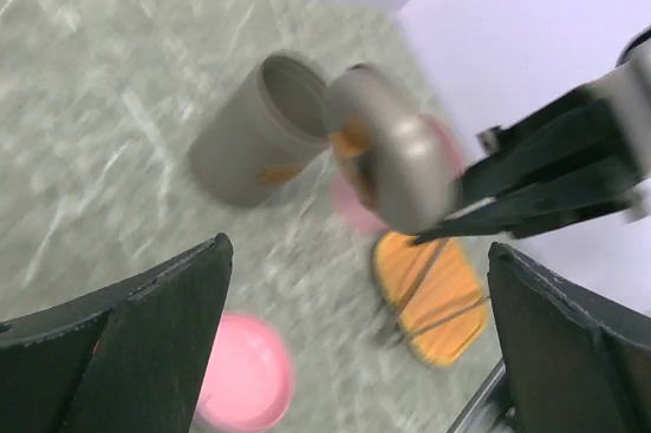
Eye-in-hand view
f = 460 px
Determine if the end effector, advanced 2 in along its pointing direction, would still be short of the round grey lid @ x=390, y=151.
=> yes
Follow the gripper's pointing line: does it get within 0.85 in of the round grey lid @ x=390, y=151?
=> no
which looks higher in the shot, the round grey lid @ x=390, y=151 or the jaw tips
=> the round grey lid @ x=390, y=151
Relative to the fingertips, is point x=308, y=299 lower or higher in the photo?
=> lower
